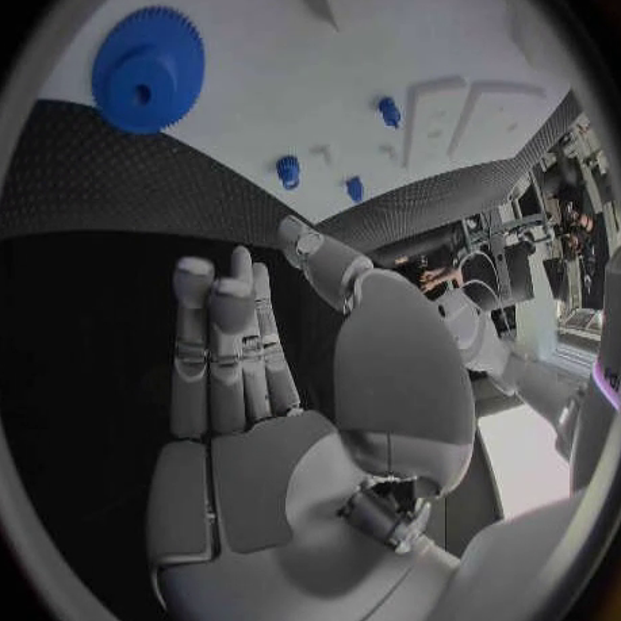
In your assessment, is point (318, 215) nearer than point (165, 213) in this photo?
No

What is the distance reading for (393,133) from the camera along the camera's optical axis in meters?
0.135

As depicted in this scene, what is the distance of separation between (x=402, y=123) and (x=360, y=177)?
85 millimetres

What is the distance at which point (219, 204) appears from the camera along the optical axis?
183 millimetres

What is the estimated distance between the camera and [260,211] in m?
0.230

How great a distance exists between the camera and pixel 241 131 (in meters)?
0.104

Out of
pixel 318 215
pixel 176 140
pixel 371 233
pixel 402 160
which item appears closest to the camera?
pixel 176 140

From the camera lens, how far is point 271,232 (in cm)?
30.7

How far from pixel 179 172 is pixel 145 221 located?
0.257ft

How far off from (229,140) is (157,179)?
2.80 inches

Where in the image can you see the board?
(295, 64)

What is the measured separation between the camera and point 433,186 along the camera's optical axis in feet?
0.841

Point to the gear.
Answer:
(149, 66)

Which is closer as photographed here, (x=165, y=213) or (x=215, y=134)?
(x=215, y=134)

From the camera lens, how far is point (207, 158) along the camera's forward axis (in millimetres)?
117

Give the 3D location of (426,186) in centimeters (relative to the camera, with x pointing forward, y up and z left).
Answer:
(25.5, 17.3, -20.5)

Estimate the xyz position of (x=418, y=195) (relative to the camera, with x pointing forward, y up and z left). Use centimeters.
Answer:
(28.8, 17.5, -20.8)

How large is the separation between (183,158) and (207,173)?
0.094ft

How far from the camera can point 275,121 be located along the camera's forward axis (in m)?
0.105
